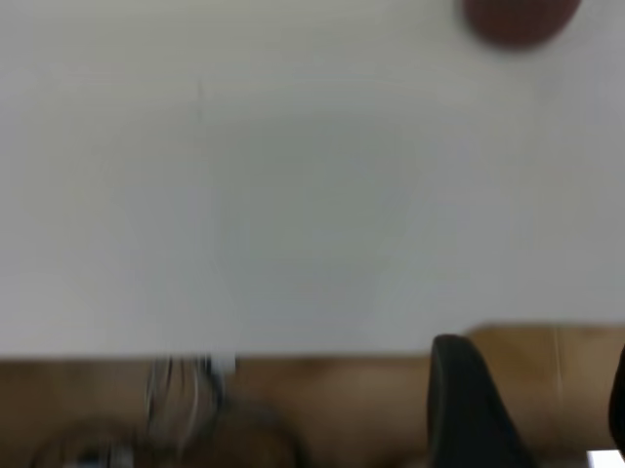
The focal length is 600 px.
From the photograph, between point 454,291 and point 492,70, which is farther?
point 492,70

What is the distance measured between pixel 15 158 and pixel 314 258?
0.864 feet

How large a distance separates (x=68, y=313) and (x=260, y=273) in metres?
0.151

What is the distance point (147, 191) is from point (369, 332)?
214 mm

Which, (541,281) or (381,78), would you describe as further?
(381,78)

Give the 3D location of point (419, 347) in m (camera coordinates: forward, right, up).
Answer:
(0.461, 0.077, -0.082)

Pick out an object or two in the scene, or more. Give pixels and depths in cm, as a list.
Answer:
- red cup [517,20]: 51.2 cm
- worktop [294,195]: 49.1 cm

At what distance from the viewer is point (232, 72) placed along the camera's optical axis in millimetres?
520

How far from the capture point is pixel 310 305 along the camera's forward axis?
18.46 inches

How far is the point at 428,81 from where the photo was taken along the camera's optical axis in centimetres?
51.6

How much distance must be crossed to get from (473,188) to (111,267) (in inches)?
11.73

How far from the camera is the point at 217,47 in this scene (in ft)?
1.725

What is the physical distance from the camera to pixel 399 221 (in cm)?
48.5

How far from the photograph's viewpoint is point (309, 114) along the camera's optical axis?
1.670 feet

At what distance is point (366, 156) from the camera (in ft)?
1.637

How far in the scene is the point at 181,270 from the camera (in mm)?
476

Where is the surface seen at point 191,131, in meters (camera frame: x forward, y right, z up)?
(0.506, -0.107, 0.093)
